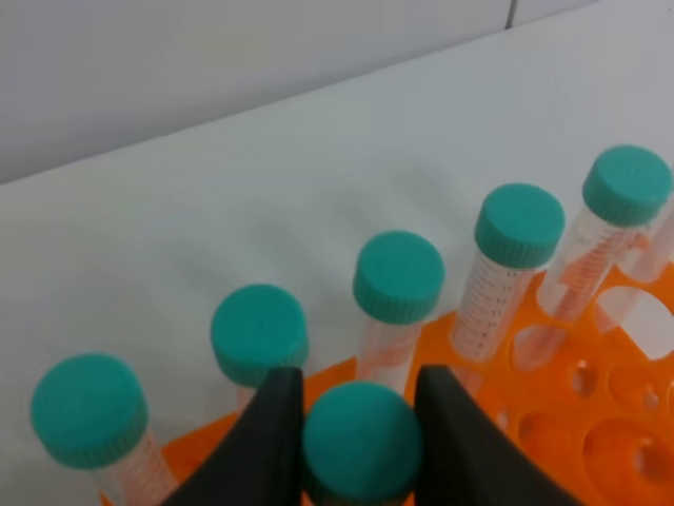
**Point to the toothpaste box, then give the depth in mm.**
toothpaste box not visible

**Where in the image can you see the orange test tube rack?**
x=590, y=410

